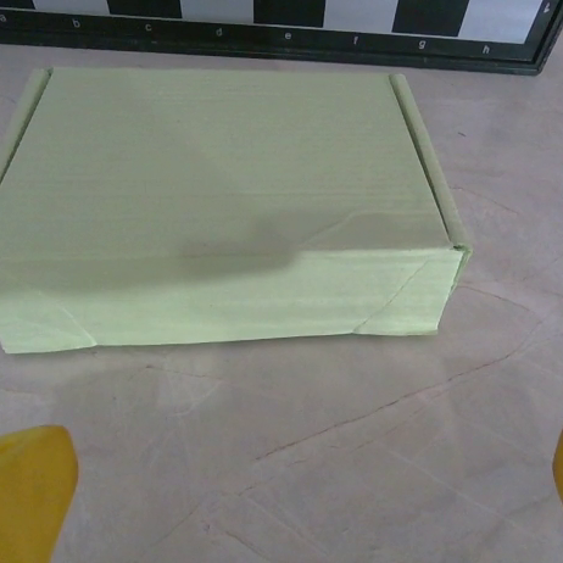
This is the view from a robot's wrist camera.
(1) Please report the left/right offset of the checkerboard seen at (244, 9) from the gripper. I need it in cm. Format: JSON Use signs: + is right.
Solution: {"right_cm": -3.6}
(2) Please tell me the depth of the checkerboard seen at (244, 9) as seen from the camera. I need it in cm. Format: JSON
Solution: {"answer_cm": 26.3}
